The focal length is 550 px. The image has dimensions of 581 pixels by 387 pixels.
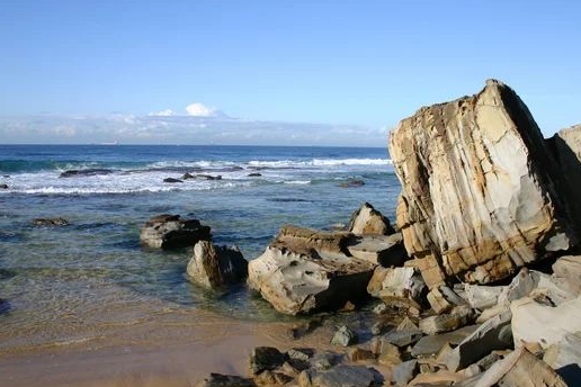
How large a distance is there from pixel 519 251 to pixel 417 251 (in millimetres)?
1702

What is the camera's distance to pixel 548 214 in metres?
7.36

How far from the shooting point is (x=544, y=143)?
8.65m

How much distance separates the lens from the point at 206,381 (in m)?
6.33

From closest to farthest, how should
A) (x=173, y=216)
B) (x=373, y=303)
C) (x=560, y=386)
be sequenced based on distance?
(x=560, y=386) → (x=373, y=303) → (x=173, y=216)

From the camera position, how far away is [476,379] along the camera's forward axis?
5.56 meters

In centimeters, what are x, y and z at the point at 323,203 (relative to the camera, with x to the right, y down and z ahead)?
(147, 43, 2427)

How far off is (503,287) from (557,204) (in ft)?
4.80

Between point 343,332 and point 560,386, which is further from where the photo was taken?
point 343,332

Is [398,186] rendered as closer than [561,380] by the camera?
No

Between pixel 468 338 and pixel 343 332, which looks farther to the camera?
pixel 343 332

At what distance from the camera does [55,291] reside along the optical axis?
10357mm

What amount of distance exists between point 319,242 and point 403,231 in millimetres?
1821

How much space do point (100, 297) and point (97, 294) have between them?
26 centimetres

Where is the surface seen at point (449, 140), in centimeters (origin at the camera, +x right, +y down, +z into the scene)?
(247, -83, 844)

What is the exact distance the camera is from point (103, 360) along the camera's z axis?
24.0 ft

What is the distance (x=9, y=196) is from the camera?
85.4 feet

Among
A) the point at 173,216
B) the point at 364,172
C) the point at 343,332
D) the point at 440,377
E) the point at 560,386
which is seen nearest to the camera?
the point at 560,386

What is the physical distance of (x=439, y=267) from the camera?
29.1ft

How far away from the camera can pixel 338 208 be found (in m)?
22.4

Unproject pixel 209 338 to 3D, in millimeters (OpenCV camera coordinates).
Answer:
(-1203, 2167, 8237)

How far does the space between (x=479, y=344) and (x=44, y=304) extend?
7.23 metres

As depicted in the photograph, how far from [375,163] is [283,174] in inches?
1153
